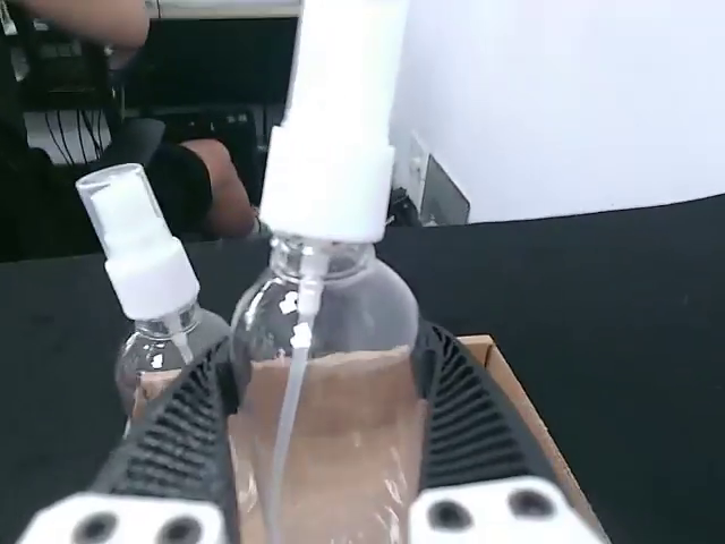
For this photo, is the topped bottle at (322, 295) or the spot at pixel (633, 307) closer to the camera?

I'd say the topped bottle at (322, 295).

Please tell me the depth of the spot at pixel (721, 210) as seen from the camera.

Approximately 41.1 cm.

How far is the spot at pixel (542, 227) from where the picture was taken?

I'd estimate 39.3 cm.

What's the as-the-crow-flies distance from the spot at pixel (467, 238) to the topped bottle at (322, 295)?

About 28.8 cm, straight-line.

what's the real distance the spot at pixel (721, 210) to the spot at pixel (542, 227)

15.1 cm

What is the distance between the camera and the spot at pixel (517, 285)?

It's about 34.5 cm away.

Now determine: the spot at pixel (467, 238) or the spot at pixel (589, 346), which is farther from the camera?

Farther: the spot at pixel (467, 238)

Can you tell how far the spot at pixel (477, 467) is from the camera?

About 8.7 cm from the camera.

